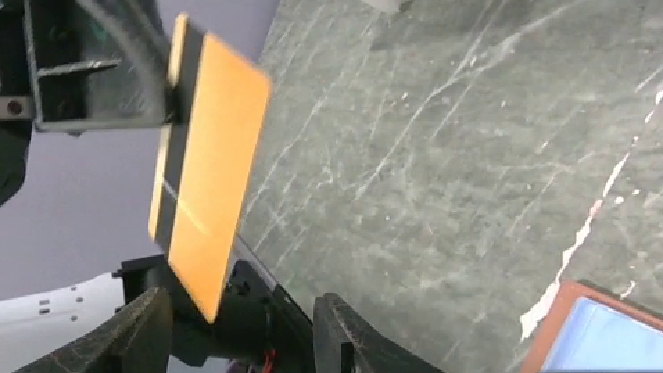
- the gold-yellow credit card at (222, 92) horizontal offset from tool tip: 1 centimeter to the left
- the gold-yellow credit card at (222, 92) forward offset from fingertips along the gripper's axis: 5 centimeters
